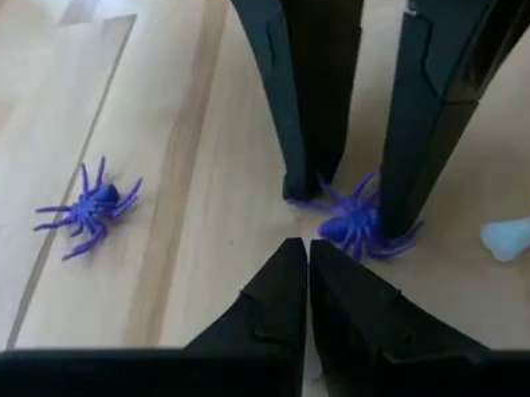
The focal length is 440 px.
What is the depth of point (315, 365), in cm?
9.8
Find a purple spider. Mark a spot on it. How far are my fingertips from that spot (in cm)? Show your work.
Where the fingertips would meet: pixel (309, 258), depth: about 11.0 cm
Purple spider: pixel (350, 230), depth: about 11.2 cm
Forward = object depth - fingertip depth = 11.2 - 11.0 = 0.2 cm
Right of the fingertips: about 1.1 cm
Down from the fingertips: about -0.7 cm
Distance = sqrt(forward^2 + right^2 + down^2) = sqrt(0.2^2 + 1.1^2 + (-0.7)^2) = 1.3 cm
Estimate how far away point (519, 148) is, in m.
0.116
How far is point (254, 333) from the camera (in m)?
0.062
